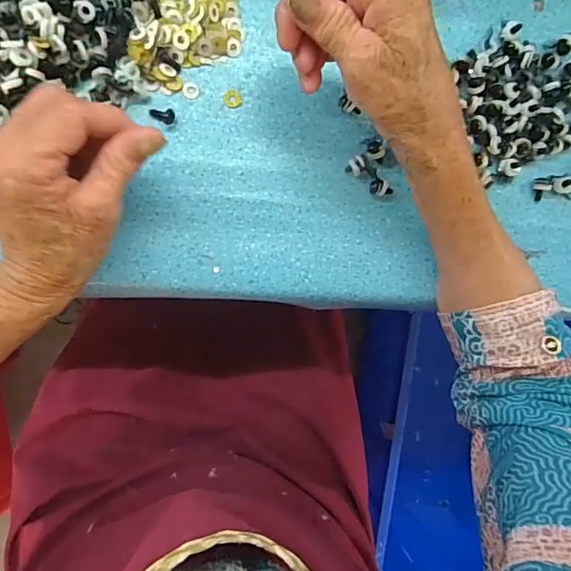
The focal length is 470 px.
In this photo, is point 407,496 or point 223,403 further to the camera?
point 407,496

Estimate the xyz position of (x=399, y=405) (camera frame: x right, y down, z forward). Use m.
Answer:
(0.210, 0.221, 0.859)

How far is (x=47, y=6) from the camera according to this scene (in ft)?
0.95

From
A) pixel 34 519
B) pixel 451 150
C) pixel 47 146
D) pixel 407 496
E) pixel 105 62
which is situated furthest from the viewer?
pixel 407 496

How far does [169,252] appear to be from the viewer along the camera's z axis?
322 millimetres

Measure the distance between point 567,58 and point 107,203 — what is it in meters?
0.35

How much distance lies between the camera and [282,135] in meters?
0.34

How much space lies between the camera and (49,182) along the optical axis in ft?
0.78

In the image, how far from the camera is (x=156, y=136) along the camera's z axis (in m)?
0.26

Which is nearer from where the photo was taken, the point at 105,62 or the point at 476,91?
the point at 105,62

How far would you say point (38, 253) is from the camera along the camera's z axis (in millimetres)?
253

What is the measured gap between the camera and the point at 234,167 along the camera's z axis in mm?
329

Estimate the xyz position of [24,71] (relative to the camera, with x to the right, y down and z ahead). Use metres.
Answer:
(-0.161, -0.132, 0.289)

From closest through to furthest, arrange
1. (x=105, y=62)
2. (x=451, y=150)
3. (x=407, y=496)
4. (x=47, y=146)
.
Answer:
1. (x=47, y=146)
2. (x=451, y=150)
3. (x=105, y=62)
4. (x=407, y=496)

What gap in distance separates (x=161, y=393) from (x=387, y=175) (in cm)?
29.0

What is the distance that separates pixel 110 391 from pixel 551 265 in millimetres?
402

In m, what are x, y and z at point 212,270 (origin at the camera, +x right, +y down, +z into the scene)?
(-0.051, -0.011, 0.328)

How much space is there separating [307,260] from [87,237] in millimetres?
150

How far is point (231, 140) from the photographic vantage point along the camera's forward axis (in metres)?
0.33

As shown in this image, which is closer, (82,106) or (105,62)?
(82,106)

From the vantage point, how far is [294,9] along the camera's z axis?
25.3 centimetres

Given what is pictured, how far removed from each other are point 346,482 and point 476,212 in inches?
11.96

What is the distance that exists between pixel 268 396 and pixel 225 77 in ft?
0.96
